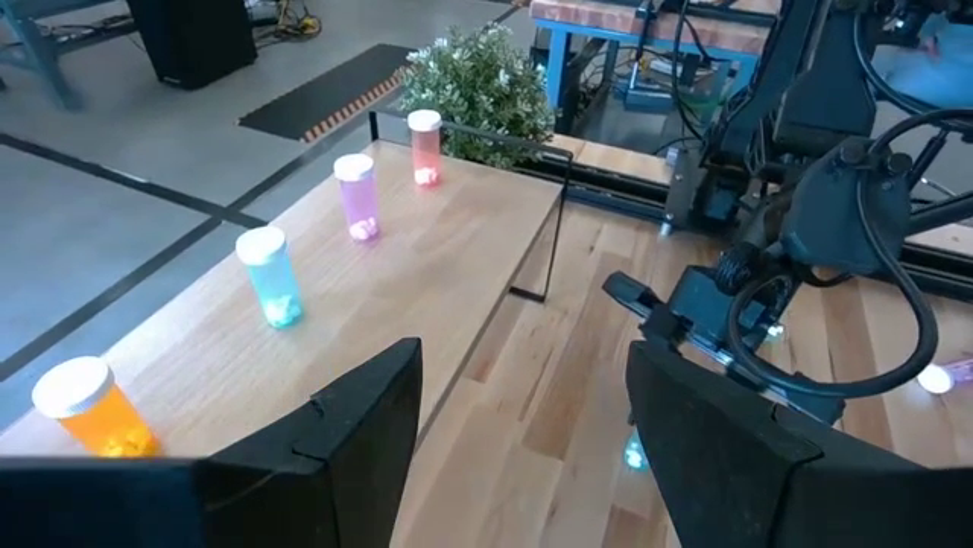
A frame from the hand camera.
In image pixel coordinates, with x growing rightward, does the white cap seen at (72, 387) have a smaller x value than the pink bottle seen at (423, 119)? yes
To look directly at the white cap seen at (72, 387), should a person facing the camera head-on turn right or left? right
Swiping the pink bottle seen at (423, 119) toward the gripper: right or left, from the camera's view? right
